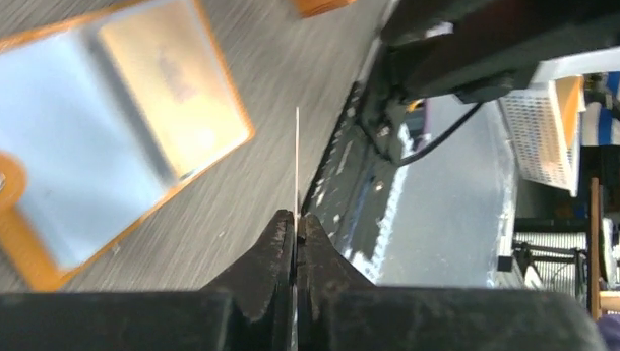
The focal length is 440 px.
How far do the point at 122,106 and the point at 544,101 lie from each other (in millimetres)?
775

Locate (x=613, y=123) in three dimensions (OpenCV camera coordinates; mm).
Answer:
(995, -171, 1449)

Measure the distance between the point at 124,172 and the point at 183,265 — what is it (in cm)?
6.8

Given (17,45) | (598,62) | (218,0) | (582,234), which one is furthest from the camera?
(582,234)

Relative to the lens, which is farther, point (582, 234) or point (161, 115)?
point (582, 234)

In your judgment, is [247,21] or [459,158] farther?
[459,158]

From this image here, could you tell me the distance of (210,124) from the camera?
0.26 m

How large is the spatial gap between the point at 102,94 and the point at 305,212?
7.27 inches

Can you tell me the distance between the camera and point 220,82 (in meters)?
0.26

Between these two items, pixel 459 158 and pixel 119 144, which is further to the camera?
pixel 459 158

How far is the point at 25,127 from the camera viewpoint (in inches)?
7.11

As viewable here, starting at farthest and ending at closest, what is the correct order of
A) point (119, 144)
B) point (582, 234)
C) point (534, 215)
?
point (534, 215) → point (582, 234) → point (119, 144)

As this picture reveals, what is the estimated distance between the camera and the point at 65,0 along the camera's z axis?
204 mm

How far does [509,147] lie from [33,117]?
0.89m

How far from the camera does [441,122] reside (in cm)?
59.3

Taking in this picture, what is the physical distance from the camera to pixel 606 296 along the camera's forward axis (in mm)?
2396

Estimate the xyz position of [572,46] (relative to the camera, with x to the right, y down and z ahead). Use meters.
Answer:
(0.097, -0.048, 0.162)

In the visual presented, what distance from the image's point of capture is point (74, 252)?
0.19 m

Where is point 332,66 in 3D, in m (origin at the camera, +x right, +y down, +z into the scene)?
(0.020, -0.098, 0.393)

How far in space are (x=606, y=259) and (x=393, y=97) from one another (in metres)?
2.74

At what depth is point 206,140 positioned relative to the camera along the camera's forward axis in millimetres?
252

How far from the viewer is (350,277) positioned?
0.09m
